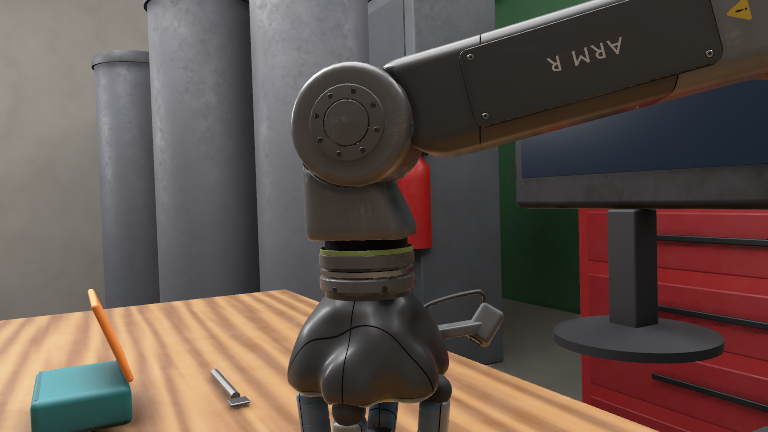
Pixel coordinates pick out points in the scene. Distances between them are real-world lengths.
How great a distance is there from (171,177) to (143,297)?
1.185 metres

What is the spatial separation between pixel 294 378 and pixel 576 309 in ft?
14.822

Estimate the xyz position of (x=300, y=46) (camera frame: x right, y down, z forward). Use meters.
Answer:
(-0.258, -0.523, 1.769)

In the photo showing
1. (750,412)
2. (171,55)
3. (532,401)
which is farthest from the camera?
(171,55)

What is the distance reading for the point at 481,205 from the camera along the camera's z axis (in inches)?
125.70

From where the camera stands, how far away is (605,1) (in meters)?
0.300

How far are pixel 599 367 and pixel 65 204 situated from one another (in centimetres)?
387.7

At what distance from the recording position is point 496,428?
61.6 centimetres

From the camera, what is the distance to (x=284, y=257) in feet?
5.938

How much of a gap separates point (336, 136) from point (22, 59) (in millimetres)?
4682

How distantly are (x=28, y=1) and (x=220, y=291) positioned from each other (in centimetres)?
339.8

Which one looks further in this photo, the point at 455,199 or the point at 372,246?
the point at 455,199

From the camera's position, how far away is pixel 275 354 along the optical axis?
36.94 inches

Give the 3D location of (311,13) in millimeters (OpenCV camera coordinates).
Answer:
(-224, -624, 1767)

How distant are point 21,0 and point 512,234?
4241 mm

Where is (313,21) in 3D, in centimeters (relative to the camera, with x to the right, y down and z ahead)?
(-21.8, -60.0, 176.9)

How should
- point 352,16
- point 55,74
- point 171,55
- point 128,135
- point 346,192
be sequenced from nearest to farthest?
point 346,192 → point 352,16 → point 171,55 → point 128,135 → point 55,74

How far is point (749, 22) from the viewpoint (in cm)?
28.5

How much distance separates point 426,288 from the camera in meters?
3.024

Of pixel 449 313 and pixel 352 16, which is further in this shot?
pixel 449 313

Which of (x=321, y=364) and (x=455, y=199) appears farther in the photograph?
(x=455, y=199)

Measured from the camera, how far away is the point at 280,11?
1777mm

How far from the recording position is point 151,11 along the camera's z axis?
2026 mm
